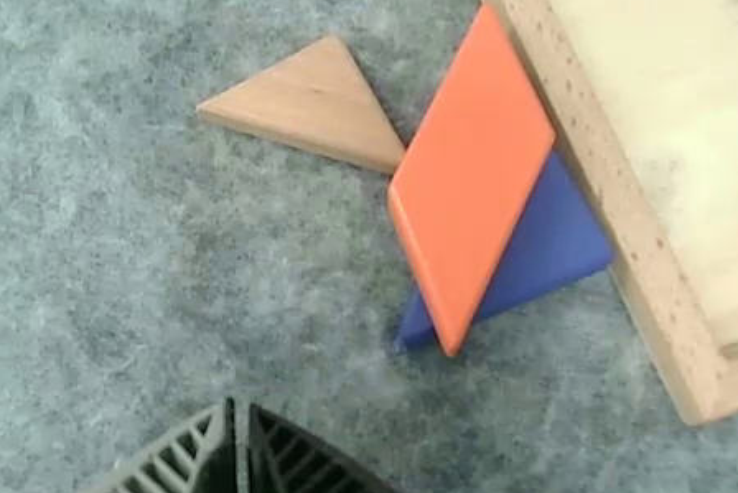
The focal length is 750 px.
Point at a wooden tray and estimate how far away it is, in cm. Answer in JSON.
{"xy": [682, 53], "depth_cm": 14.7}
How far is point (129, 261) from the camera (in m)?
0.142
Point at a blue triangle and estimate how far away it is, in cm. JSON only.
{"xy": [557, 246], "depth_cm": 13.5}
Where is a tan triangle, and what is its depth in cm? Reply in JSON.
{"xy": [312, 103], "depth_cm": 14.3}
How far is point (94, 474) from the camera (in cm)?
13.5
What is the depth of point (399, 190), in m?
0.123
